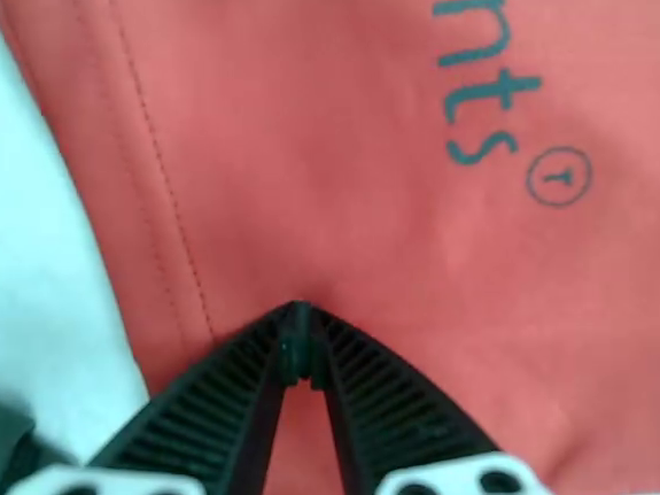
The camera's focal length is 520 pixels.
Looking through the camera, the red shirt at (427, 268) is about 12.6 centimetres away.
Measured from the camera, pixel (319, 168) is 12.0 centimetres away.
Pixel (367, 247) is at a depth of 12.4 centimetres.
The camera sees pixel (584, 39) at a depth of 11.4 centimetres.
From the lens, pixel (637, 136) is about 12.0 centimetres away.
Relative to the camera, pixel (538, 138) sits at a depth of 12.0 centimetres.
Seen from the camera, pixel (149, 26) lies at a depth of 11.1 centimetres.
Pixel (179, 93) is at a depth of 11.4 centimetres.
